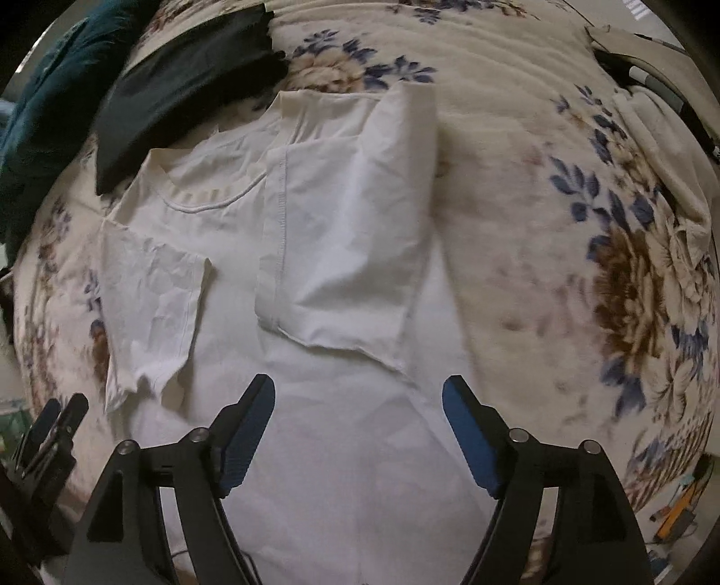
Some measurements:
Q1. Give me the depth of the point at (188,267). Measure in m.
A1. Its depth is about 0.243 m.

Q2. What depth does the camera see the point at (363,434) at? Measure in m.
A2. Looks like 0.217 m.

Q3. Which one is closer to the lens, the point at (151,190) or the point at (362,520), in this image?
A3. The point at (362,520) is in front.

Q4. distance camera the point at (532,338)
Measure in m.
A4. The camera is 0.221 m from the point at (532,338).

